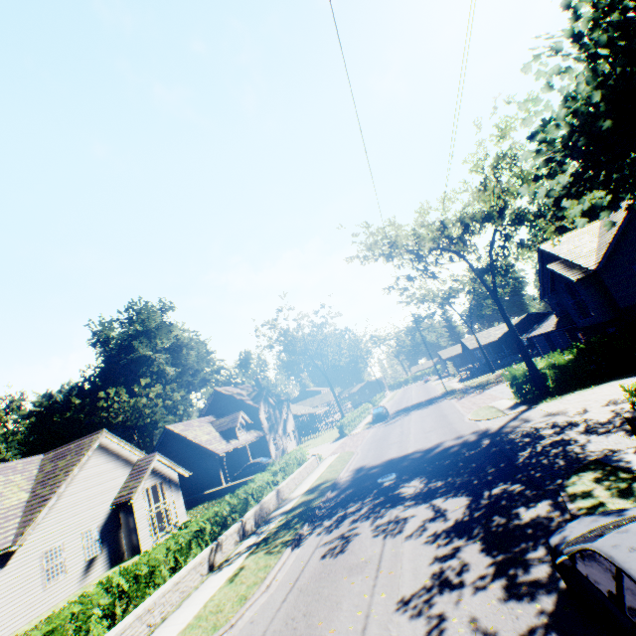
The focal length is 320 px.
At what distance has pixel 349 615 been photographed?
7.21 m

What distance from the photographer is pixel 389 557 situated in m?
8.95

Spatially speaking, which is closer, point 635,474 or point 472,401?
point 635,474

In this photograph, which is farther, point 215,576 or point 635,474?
point 215,576

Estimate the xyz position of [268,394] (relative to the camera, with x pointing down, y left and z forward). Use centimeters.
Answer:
(1072, 694, 4484)

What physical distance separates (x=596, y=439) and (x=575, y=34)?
41.5 ft

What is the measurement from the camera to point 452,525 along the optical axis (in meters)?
9.42

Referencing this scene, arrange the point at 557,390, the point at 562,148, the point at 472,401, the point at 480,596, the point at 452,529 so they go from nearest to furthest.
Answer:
1. the point at 562,148
2. the point at 480,596
3. the point at 452,529
4. the point at 557,390
5. the point at 472,401

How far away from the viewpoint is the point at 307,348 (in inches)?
2046

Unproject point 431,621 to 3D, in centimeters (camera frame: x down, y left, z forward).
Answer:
(592, -222, 620)

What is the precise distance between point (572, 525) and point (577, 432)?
9.13 metres

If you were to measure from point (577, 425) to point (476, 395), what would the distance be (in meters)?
19.8

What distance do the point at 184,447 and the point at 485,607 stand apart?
32.2m

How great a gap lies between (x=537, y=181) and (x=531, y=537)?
803cm

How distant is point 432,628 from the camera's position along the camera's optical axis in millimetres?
6031

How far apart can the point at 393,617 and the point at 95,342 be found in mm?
75590

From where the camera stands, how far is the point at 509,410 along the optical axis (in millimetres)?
20422

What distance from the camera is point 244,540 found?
14531mm

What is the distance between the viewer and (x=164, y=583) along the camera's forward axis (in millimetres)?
11203

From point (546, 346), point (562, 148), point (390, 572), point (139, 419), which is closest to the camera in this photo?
point (562, 148)

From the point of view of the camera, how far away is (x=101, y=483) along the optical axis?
19.8 meters

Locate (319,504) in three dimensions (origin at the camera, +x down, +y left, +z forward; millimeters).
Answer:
(9201, -74, 15703)

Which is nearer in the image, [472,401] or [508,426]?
[508,426]
